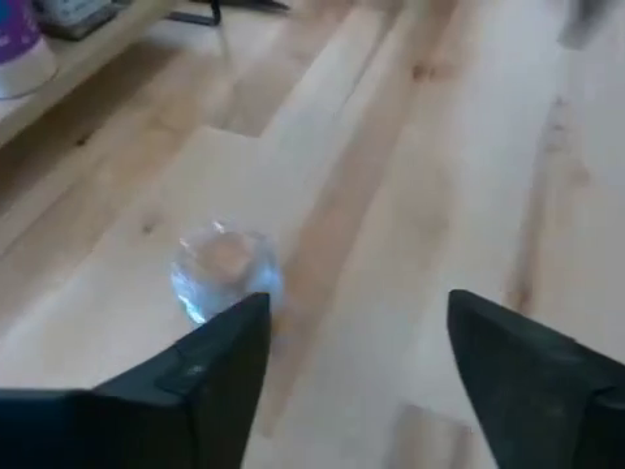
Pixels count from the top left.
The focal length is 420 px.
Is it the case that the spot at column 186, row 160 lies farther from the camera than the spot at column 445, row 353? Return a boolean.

true

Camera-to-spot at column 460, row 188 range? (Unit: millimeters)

~239 mm

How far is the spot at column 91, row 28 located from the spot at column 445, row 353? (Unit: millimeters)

~295 mm

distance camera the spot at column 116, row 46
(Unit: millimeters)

~286 mm

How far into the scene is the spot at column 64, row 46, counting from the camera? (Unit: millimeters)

~275 mm

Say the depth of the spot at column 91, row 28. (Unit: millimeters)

~280 mm

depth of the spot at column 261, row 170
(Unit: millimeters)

~258 mm

